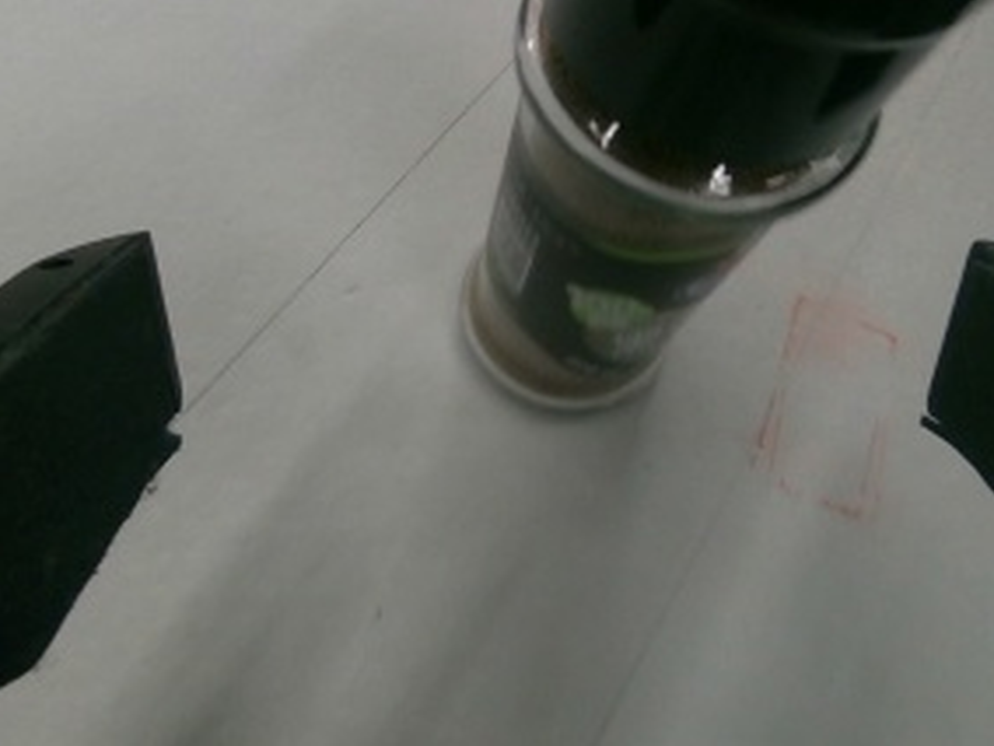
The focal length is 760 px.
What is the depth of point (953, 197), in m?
0.185
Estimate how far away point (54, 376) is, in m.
0.066
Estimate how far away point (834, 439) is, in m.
0.155
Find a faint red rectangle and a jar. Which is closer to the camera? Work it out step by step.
Faint red rectangle: pixel (827, 404), depth ~ 15.8 cm
Jar: pixel (603, 264), depth ~ 9.9 cm
Comparison: 9.9 < 15.8
Closer to the camera: jar
